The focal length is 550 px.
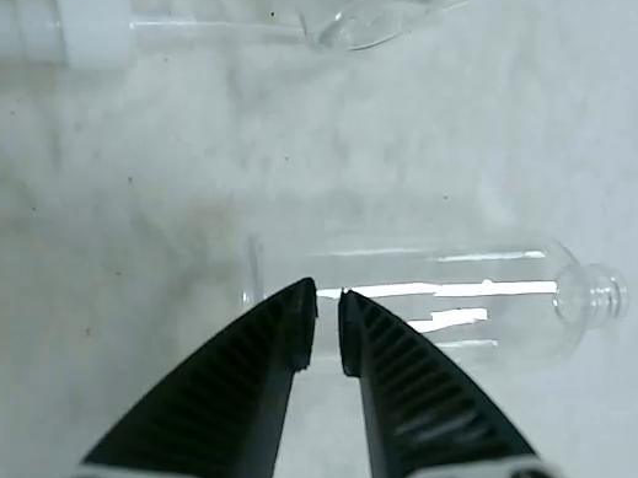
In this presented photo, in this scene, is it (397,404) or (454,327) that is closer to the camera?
(397,404)

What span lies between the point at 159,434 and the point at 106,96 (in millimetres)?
110

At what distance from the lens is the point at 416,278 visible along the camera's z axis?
188 mm

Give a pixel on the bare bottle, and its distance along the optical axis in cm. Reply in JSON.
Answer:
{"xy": [443, 294], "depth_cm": 18.9}

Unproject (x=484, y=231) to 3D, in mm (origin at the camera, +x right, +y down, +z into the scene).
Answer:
(59, -3, 194)

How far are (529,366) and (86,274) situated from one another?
14.8 cm

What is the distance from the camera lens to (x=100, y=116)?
0.167m

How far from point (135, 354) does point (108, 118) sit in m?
0.069

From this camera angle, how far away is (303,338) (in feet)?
0.424

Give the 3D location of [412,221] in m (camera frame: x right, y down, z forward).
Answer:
(0.032, -0.006, 0.186)

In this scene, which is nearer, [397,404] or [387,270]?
[397,404]

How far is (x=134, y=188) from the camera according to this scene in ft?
0.551

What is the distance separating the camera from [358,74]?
183mm

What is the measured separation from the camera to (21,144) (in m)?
0.164

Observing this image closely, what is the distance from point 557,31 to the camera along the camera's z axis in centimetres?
20.3

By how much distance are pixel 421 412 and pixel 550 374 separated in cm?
11.7

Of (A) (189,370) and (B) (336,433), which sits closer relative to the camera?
(A) (189,370)

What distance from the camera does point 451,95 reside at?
0.190 meters
